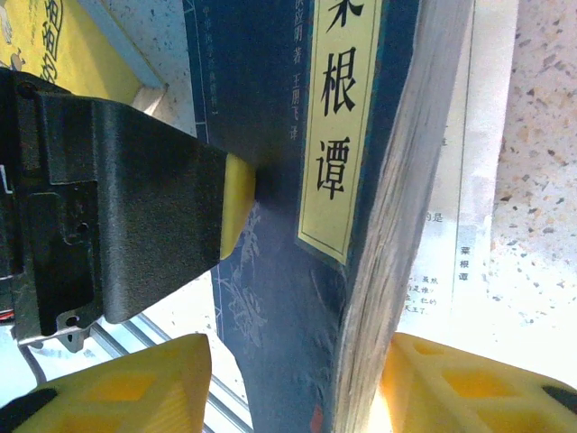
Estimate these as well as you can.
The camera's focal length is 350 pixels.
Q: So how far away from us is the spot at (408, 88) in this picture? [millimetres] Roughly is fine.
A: Approximately 69 mm
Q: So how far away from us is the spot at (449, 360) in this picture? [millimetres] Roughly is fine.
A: Approximately 73 mm
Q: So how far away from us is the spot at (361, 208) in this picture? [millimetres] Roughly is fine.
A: Approximately 79 mm
